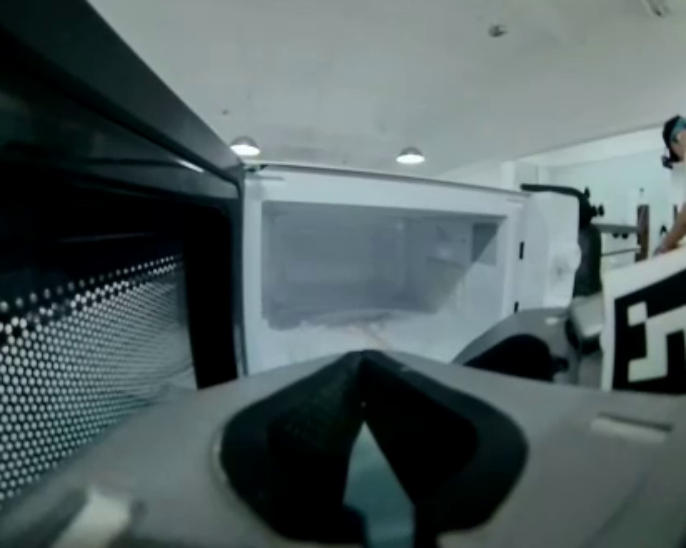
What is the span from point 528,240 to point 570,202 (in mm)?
88

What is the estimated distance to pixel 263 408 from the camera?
70mm

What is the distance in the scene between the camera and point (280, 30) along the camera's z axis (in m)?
2.078

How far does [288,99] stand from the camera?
11.128 feet

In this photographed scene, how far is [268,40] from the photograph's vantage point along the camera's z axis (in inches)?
87.24

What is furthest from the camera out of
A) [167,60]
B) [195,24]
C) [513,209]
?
[167,60]

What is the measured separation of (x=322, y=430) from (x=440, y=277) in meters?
0.427

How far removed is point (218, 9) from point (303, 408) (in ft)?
11.506

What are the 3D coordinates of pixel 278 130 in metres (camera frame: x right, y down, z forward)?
(-1.283, -2.749, 4.316)

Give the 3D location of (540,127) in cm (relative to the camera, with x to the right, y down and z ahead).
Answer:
(268.7, -188.2, 247.2)

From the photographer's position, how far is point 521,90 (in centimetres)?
246.1

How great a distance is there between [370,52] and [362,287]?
3429 mm

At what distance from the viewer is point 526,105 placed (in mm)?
2501

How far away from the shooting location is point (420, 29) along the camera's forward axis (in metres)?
2.029

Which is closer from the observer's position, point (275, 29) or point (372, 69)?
point (275, 29)

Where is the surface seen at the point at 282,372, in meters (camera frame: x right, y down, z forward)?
(-0.023, 0.038, 0.094)

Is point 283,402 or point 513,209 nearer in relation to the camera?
point 283,402

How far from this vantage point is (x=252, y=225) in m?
0.204

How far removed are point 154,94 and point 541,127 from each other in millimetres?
4076

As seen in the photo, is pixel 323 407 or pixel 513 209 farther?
pixel 513 209

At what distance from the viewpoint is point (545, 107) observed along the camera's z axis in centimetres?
228.8

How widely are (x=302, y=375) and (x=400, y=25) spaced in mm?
3522

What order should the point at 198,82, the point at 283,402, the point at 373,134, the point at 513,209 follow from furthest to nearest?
1. the point at 373,134
2. the point at 198,82
3. the point at 513,209
4. the point at 283,402
